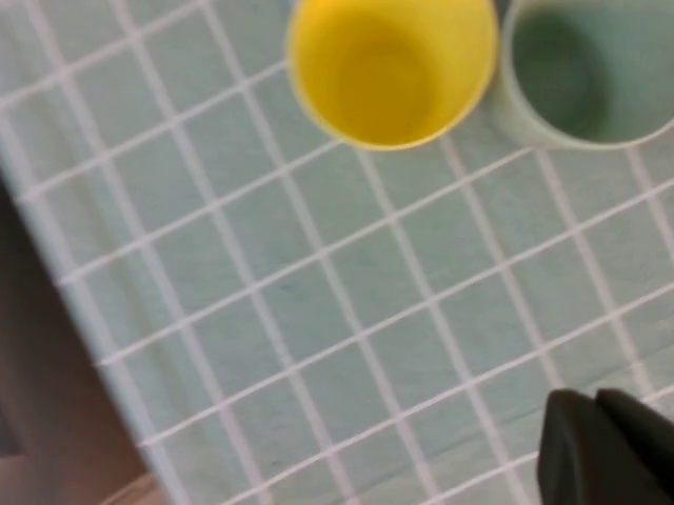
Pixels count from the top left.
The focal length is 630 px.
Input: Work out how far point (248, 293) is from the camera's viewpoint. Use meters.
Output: Point (248, 293) sits about 0.34 meters away.
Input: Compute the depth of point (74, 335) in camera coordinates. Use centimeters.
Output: Approximately 38 centimeters.
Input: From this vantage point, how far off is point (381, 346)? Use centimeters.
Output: Somewhere near 34 centimeters.
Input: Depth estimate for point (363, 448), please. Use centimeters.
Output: 34 centimeters, roughly.
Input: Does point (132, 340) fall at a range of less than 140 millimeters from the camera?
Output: no
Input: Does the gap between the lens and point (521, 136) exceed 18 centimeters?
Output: yes
